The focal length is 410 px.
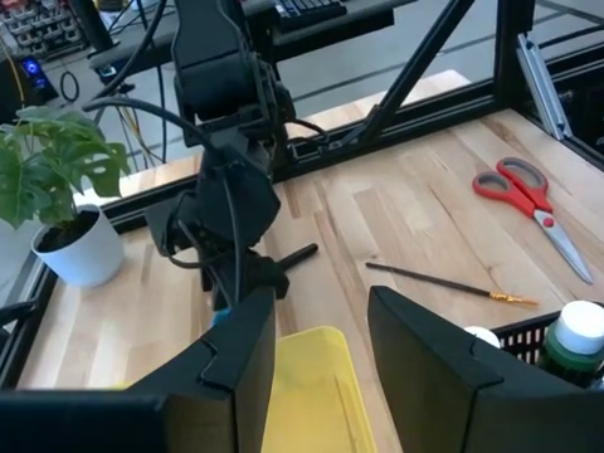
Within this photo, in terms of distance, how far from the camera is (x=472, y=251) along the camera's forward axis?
1.450ft

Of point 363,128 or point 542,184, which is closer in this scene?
point 542,184

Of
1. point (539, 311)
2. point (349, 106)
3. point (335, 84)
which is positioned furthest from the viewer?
point (335, 84)

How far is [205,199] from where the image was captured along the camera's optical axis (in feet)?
1.03

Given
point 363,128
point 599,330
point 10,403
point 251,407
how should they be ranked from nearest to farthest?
point 10,403
point 251,407
point 599,330
point 363,128

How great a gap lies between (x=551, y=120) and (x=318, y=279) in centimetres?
38.1

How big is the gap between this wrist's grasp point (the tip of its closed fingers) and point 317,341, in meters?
0.24

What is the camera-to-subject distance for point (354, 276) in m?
0.46

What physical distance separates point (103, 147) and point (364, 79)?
8.373ft

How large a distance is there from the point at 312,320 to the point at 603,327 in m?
0.25

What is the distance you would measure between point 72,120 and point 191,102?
0.744 ft

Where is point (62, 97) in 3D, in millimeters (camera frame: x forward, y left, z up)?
(3835, 2317, 1247)

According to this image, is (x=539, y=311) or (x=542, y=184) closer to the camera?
(x=539, y=311)

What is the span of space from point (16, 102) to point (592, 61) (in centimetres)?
430.8

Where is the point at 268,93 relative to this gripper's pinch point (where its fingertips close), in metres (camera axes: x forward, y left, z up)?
(0.240, 0.035, 0.134)

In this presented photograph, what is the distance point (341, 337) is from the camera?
0.33 m

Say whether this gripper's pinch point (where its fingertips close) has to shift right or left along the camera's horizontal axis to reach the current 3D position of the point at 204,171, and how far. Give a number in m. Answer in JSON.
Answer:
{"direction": "left", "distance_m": 0.080}

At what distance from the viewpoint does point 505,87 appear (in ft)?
1.97

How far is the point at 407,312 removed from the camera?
0.09 metres

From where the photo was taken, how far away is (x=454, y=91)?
653 millimetres

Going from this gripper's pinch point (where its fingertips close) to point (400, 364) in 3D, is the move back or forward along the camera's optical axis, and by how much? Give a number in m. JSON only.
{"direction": "back", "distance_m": 0.025}

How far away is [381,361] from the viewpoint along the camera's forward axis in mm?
95

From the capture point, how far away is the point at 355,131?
0.62 meters

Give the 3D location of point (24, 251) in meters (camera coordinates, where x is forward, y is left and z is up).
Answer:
(2.201, 1.550, -0.137)

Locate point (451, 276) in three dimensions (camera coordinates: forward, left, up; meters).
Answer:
(0.425, -0.154, -0.051)

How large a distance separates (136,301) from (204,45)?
0.33 meters

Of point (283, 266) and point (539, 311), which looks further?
point (283, 266)
